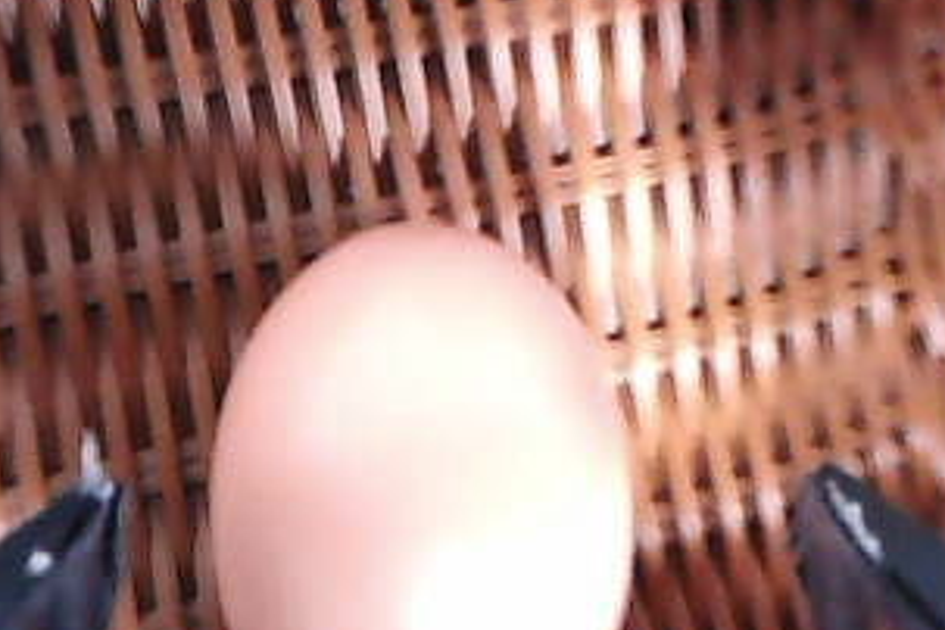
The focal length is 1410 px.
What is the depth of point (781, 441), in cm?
18.1
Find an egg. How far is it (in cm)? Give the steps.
Pixel: (419, 475)
Endpoints: (210, 514), (631, 514)
Span in pixels = 631 - 210 = 421 px
Physical span: about 4.3 cm
Depth = focal length * physical span / span in pixels = 1410 * 4.3 / 421 = 14.4 cm
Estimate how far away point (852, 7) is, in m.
0.177
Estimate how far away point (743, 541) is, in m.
0.179
